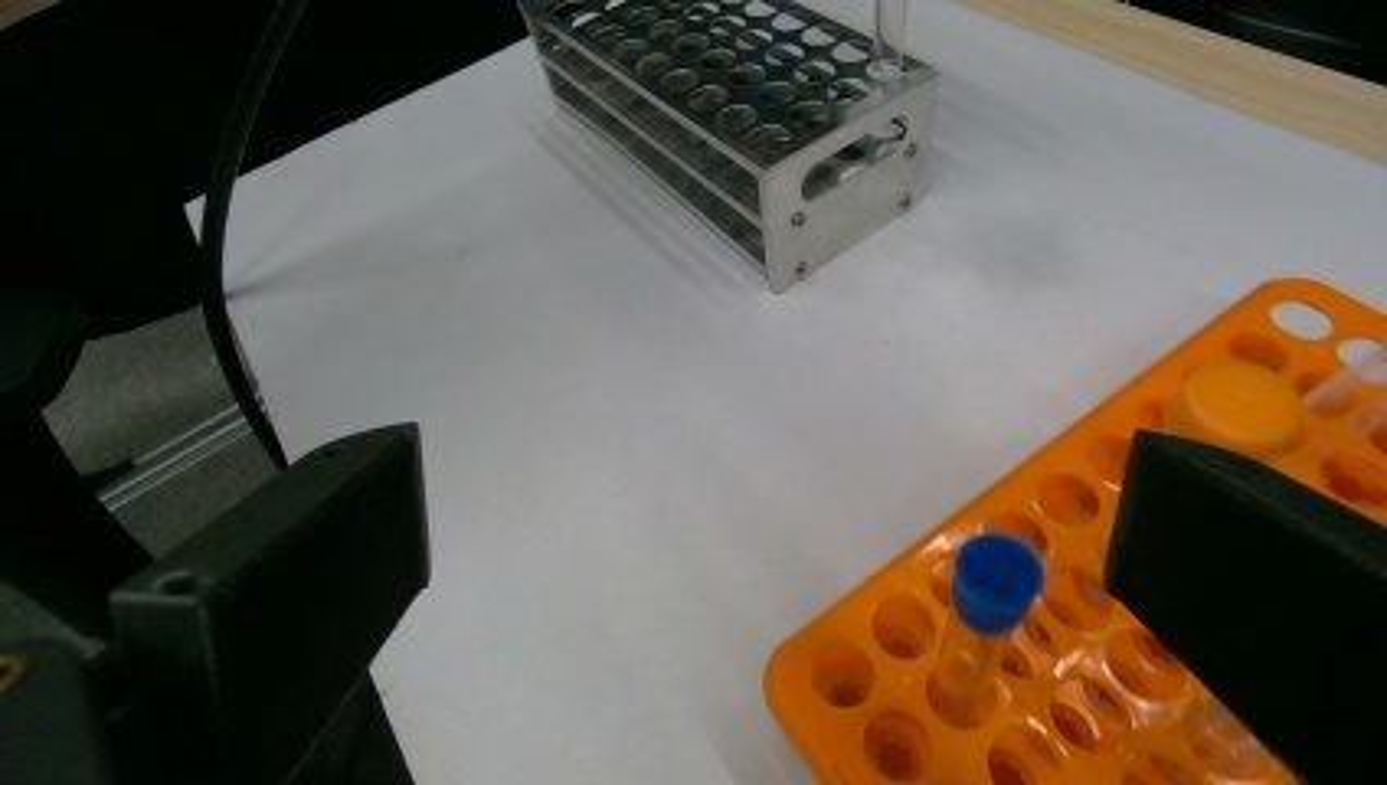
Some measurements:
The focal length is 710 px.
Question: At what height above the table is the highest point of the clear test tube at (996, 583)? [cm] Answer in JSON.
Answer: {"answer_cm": 12.4}

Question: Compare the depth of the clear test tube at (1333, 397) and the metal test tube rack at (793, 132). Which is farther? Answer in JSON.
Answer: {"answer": "metal test tube rack"}

